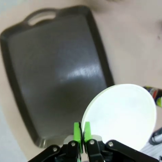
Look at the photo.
- does the white bowl at (x=120, y=114) sit closer to the lens than the surface at (x=47, y=59) does
- Yep.
- How far does the camera sit from the surface at (x=125, y=132)?
- 14.8 cm.
- Estimate how far from the lens the surface at (x=10, y=32) is.
- 30.5 cm.
- How much distance lies between the surface at (x=39, y=92) and the white bowl at (x=120, y=114), point to point?
- 26.1 cm.
